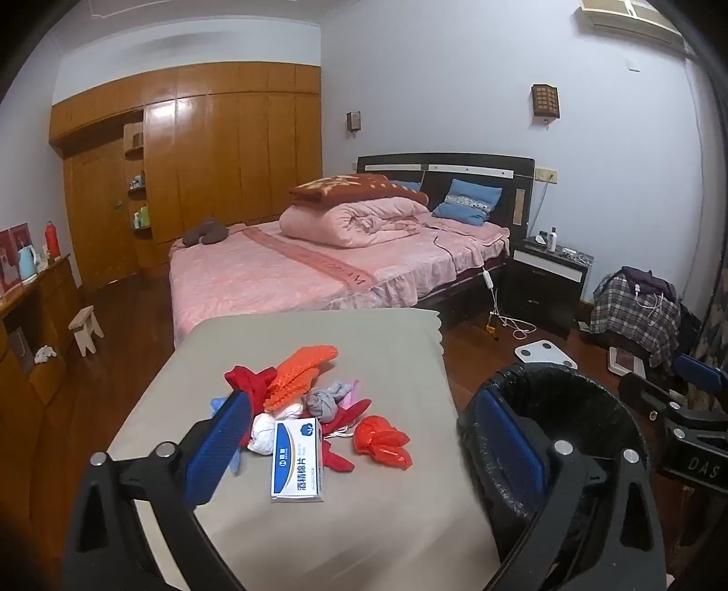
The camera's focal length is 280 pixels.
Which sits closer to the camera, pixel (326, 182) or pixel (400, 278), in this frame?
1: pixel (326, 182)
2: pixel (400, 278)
2
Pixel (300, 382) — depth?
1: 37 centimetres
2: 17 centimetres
1
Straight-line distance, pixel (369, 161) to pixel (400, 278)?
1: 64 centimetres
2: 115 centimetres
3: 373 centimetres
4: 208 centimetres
4
